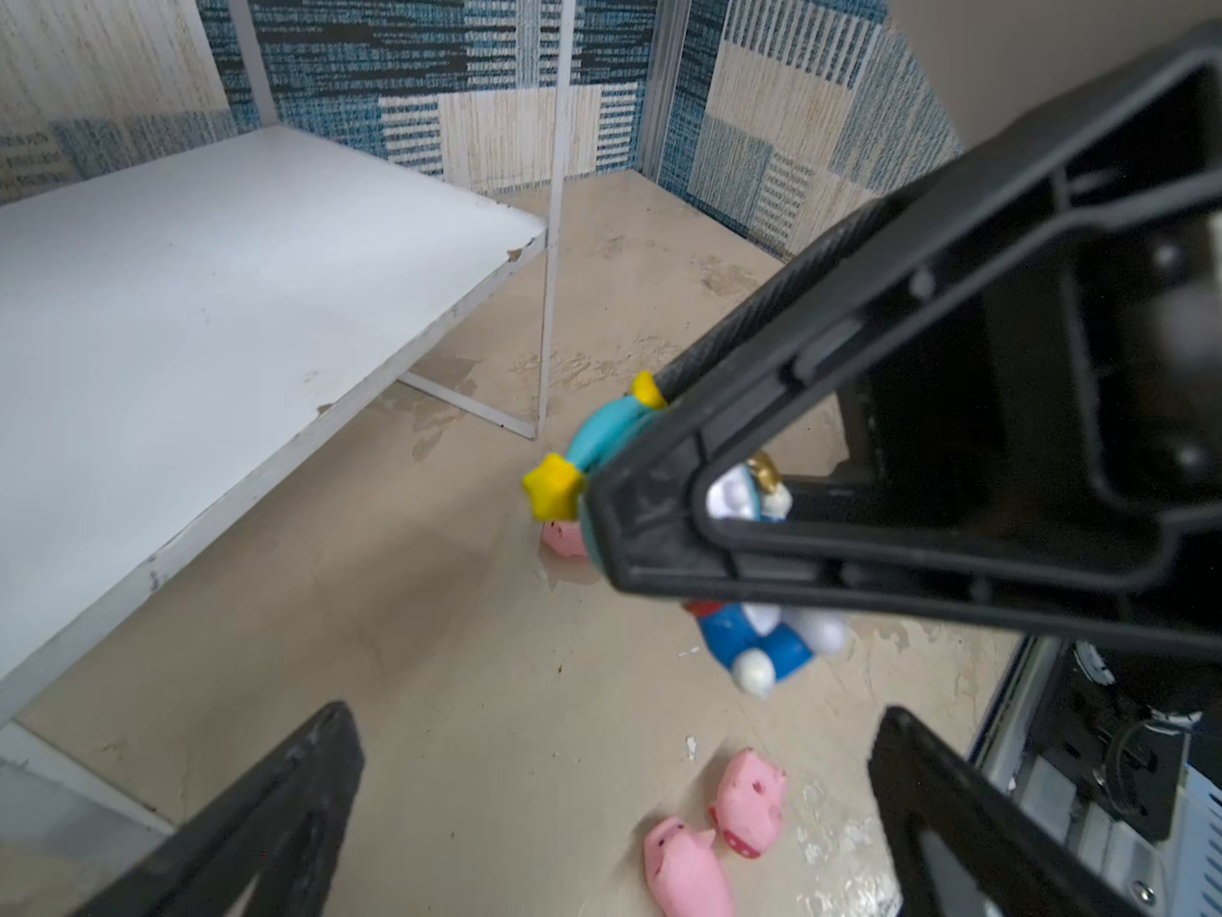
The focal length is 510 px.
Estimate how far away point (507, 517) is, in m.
0.356
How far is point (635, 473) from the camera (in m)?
0.065
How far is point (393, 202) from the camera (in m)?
0.283
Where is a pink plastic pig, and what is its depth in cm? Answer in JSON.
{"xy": [683, 870], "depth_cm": 22.5}
